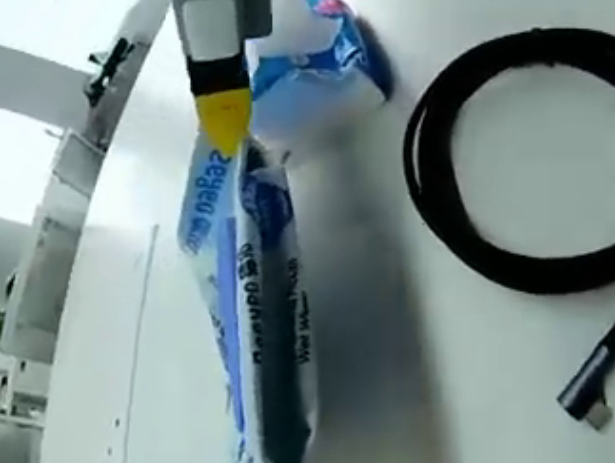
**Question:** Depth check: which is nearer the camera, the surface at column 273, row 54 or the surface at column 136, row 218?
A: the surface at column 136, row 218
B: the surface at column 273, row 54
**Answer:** B

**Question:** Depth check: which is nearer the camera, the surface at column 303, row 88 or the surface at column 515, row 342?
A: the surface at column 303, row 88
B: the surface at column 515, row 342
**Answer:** B

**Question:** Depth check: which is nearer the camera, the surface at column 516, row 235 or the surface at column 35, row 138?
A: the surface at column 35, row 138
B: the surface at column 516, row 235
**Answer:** B

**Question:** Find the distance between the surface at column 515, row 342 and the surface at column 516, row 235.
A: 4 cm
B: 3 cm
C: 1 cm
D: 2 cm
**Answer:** A

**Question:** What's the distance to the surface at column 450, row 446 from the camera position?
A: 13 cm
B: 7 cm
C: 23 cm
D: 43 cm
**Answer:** A

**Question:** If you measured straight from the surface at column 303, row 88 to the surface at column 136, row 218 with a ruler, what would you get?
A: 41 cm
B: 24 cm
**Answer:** A

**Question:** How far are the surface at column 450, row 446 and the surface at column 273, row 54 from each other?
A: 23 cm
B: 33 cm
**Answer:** A

